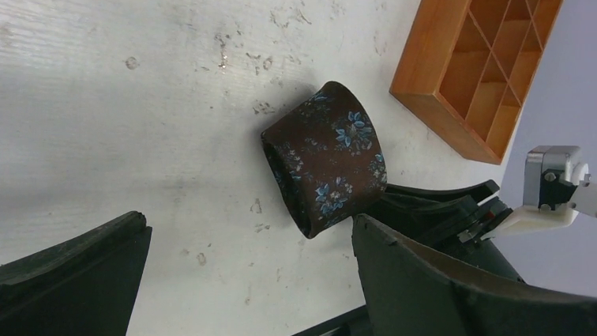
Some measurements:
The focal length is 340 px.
1. Would the hand remain short of the wooden tray at pixel column 467, row 21 following a 40 centimetres forward move along its axis?
No.
2. Please say if the wooden tray at pixel column 467, row 21 is on the left or right of the tool. Use a full sentence.
To reach the wooden tray at pixel column 467, row 21, the hand has to go right.
